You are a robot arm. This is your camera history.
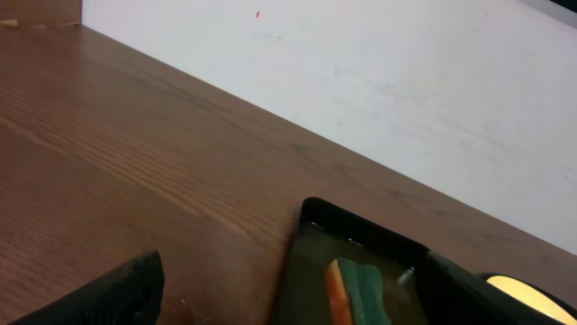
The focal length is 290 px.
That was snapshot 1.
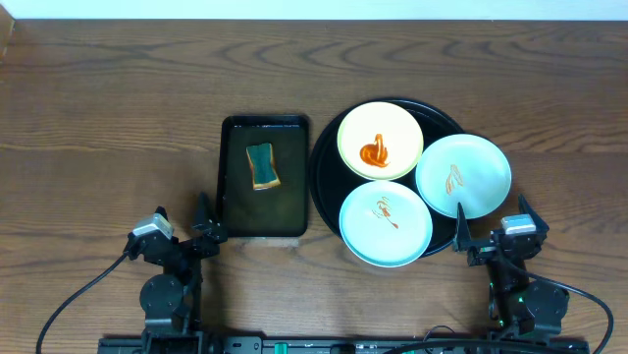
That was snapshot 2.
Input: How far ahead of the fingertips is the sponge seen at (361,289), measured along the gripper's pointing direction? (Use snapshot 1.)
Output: 12.7cm
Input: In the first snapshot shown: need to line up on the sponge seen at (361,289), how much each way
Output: right by 6.8cm / down by 15.8cm
